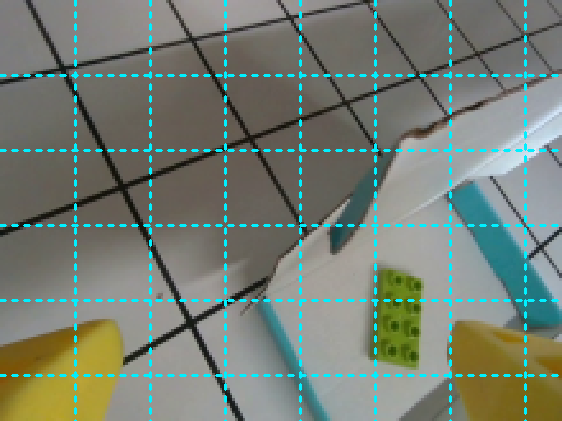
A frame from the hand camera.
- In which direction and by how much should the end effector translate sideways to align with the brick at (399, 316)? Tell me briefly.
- 8.3 centimeters to the right, approximately.
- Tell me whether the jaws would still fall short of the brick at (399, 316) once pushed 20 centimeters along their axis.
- no
